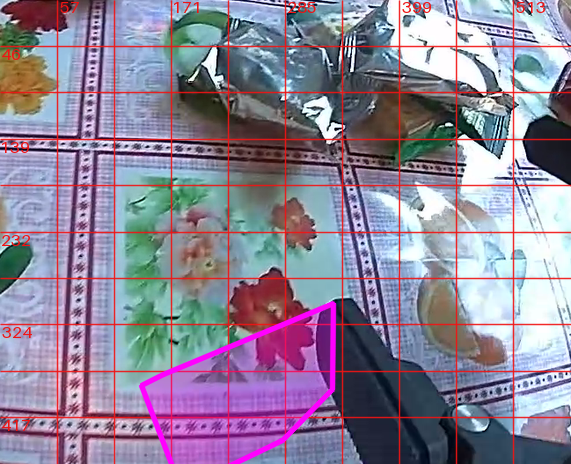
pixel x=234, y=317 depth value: 20.7 centimetres
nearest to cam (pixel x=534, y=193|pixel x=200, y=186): pixel x=200, y=186
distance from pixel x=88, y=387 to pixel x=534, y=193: 26.3 centimetres
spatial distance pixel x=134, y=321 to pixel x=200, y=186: 6.7 centimetres
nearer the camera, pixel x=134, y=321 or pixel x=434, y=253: pixel x=134, y=321
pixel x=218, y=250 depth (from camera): 21.8 centimetres
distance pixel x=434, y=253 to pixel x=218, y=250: 10.5 centimetres
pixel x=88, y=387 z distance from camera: 17.5 centimetres
